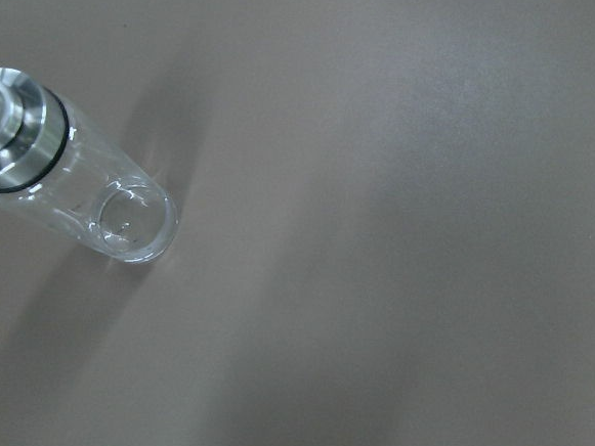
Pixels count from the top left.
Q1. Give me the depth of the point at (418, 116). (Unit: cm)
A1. About 35.6 cm.

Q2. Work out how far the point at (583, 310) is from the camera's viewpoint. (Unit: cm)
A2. About 31.8 cm.

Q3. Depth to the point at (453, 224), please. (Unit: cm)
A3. 33.6 cm, roughly.

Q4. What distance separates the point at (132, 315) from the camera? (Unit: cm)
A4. Roughly 33.9 cm from the viewpoint.

